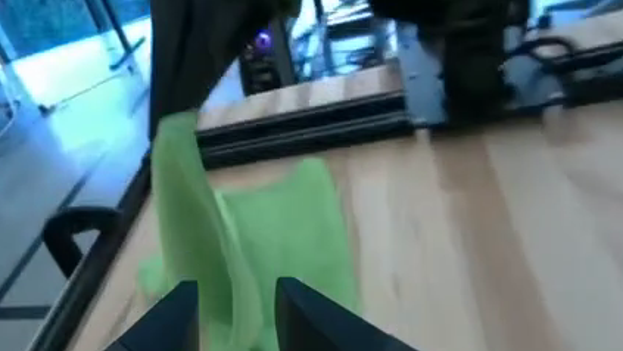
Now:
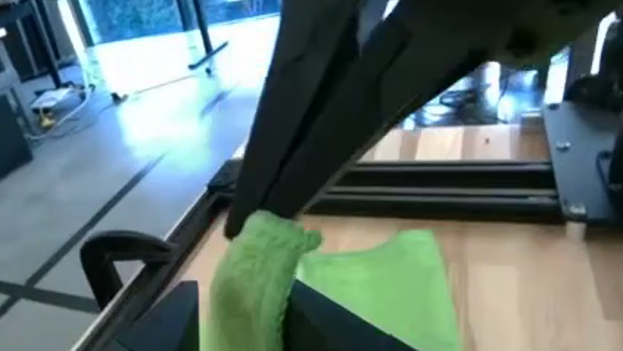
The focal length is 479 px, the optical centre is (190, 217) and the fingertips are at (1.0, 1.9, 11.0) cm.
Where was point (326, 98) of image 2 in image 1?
[183, 52]
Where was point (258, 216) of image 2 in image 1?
[166, 120]
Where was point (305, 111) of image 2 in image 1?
[173, 61]
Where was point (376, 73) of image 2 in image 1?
[203, 34]
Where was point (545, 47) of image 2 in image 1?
[291, 4]
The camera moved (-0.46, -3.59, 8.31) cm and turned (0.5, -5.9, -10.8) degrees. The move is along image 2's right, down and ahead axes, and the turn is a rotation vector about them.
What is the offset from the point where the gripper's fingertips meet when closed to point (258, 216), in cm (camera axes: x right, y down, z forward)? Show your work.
Match in image 1: (166, 120)
Lens distortion: small
Without the rotation = (166, 120) rotated by (-0.5, 5.9, 10.8) degrees = (233, 126)
Shift in y = 126 − 216 = -90 px
Pixels from centre = 126 − 217 = -91 px
Depth = (focal length × move down − pixels from centre × move ahead) / shift = (479 × (-3.59) − (-91) × 8.31) / (-90) = (-1719.61 − (-756.21)) / (-90) = -963.4 / (-90) = 10.7 cm
Right of the camera = (x − centre x) × depth / focal length = (258 − 190) × 10.7 / 479 = 1.5 cm
Down from the camera = (y − centre y) × depth / focal length = (216 − 217) × 10.7 / 479 = 0.0 cm
From the fingertips = (right, down, depth) − fingertips = (1.5, 0.0, 10.7) − (1.0, 1.9, 11.0) = (0.5, -1.9, -0.3) cm
Would the fingertips close on that exact spot? no
